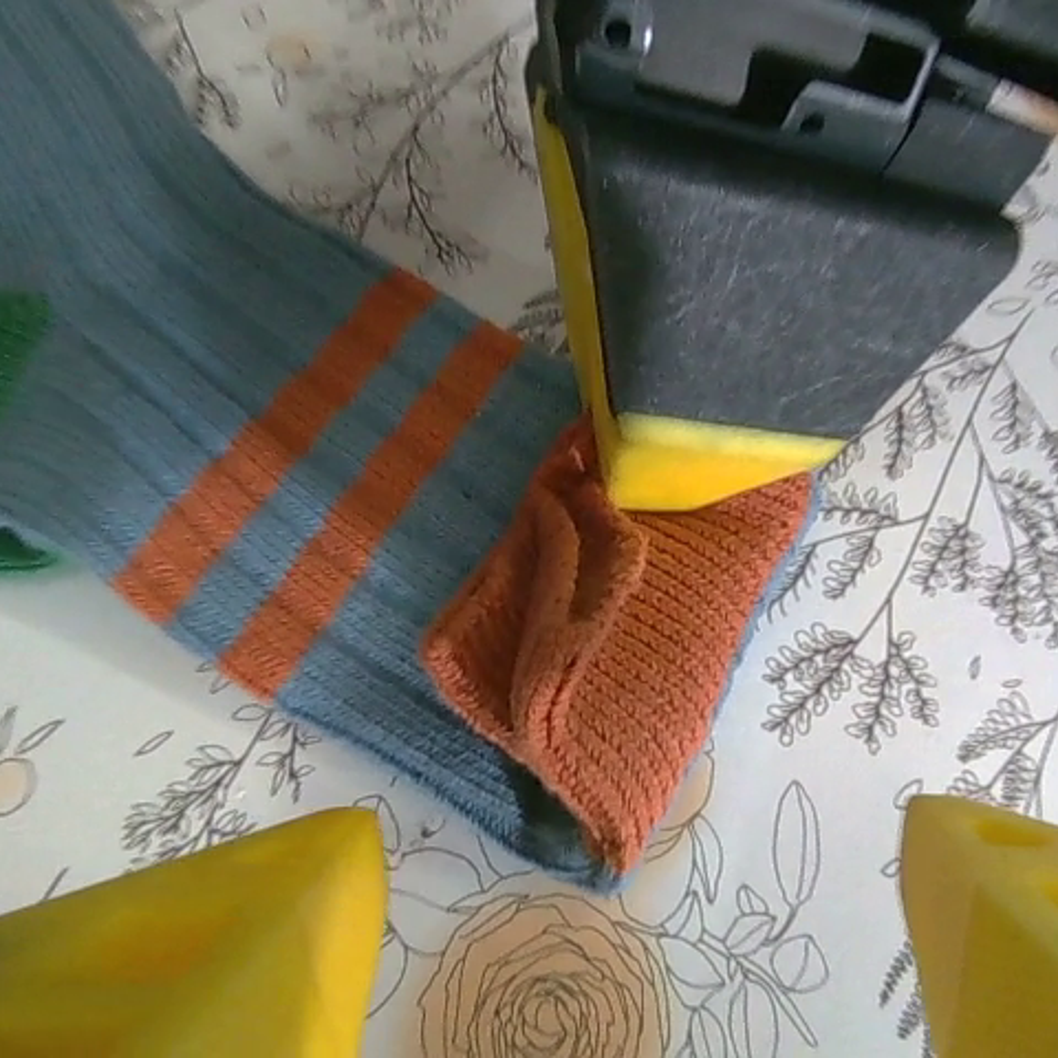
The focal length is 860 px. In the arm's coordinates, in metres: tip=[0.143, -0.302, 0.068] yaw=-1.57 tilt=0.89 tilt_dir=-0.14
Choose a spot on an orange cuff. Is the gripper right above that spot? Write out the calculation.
Orange cuff: pixel (591, 638)
Spot straight below the gripper: (599, 861)
Error right in the image: about -0.004 m
Error up in the image: about 0.027 m
Image right, in the arm's axes = (cos(yaw), sin(yaw)) = (cos(-1.57), sin(-1.57)) = (0.001, -1.000)
Image up, in the arm's axes = (-sin(yaw), cos(yaw)) = (1.000, 0.001)
Move = error right * image right + error up * image up = -0.004 * (0.001, -1.000) + 0.027 * (1.000, 0.001) = (0.027, 0.004) m
Goal = tip + move = (0.143, -0.302) + (0.027, 0.004) = (0.170, -0.298) m
Distance to move = sqrt(0.027^2 + 0.004^2) = 0.027 m
Lined up (within 0.02 m)? 0.027 >= 0.02, so no
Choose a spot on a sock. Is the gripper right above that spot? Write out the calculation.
Sock: pixel (175, 391)
Spot straight below the gripper: (599, 861)
Error right in the image: about -0.072 m
Error up in the image: about 0.075 m
Image right, in the arm's axes = (cos(yaw), sin(yaw)) = (cos(-1.57), sin(-1.57)) = (0.001, -1.000)
Image up, in the arm's axes = (-sin(yaw), cos(yaw)) = (1.000, 0.001)
Move = error right * image right + error up * image up = -0.072 * (0.001, -1.000) + 0.075 * (1.000, 0.001) = (0.075, 0.072) m
Goal = tip + move = (0.143, -0.302) + (0.075, 0.072) = (0.218, -0.230) m
Distance to move = sqrt(0.075^2 + 0.072^2) = 0.104 m
Lined up (within 0.02 m)? 0.104 >= 0.02, so no
